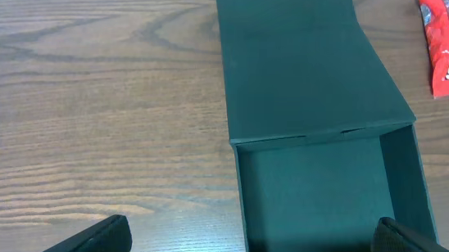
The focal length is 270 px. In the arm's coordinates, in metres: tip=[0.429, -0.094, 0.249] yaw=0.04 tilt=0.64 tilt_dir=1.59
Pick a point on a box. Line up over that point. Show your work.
Box: pixel (321, 117)
Spot straight below the gripper: (245, 198)
Offset right in the picture ≈ 0.084 m
Offset up in the picture ≈ 0.092 m
Picture right, in the arm's axes = (cos(yaw), sin(yaw)) = (cos(0.04), sin(0.04)) = (0.999, 0.040)
Picture up, in the arm's axes = (-sin(yaw), cos(yaw)) = (-0.040, 0.999)
Move = offset right * picture right + offset up * picture up = 0.084 * (0.999, 0.040) + 0.092 * (-0.040, 0.999) = (0.080, 0.095) m
Goal = tip + move = (0.429, -0.094) + (0.080, 0.095) = (0.509, 0.001) m
Length of the move = sqrt(0.080^2 + 0.095^2) = 0.124 m
Lined up to begin with (within 0.02 m)? 0.124 >= 0.02, so no
